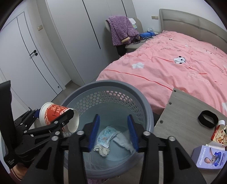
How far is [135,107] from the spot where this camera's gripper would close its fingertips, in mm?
119

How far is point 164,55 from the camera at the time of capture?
0.490 m

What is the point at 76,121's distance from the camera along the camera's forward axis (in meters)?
0.166

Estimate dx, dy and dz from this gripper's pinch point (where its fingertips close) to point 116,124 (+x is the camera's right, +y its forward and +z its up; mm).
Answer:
(11, 245, -98)

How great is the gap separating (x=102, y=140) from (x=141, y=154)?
0.892ft

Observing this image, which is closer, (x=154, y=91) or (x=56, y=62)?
(x=154, y=91)

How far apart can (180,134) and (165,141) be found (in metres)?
0.118

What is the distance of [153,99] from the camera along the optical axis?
323 millimetres

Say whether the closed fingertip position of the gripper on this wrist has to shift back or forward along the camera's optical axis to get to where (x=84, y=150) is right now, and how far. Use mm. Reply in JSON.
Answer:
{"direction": "back", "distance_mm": 69}

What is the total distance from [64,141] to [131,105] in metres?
0.216

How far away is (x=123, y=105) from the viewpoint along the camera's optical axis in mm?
291

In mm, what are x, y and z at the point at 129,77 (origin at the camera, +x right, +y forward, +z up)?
(78, 422, 87)

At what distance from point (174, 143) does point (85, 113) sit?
309mm

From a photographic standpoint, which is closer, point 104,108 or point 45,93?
point 104,108

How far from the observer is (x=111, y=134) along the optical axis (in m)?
0.359

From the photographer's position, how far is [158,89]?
33.0 cm

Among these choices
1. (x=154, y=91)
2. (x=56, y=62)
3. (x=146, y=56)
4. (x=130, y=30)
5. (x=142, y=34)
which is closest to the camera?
(x=154, y=91)

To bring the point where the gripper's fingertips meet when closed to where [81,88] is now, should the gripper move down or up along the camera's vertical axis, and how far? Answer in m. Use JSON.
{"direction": "up", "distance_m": 0.059}

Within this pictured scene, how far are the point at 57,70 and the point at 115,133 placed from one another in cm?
156.6

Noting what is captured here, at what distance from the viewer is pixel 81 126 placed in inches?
11.88

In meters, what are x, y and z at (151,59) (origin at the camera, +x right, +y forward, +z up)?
(0.239, 0.475, 0.222)

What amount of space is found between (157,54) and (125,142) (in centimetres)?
59.8

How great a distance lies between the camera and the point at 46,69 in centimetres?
115.5

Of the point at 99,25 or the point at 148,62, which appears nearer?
the point at 148,62

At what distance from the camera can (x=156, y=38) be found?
885mm

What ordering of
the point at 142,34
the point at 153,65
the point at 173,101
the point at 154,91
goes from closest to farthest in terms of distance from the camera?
the point at 173,101
the point at 154,91
the point at 153,65
the point at 142,34

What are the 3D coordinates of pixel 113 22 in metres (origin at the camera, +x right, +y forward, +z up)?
(-0.002, 0.845, 0.946)
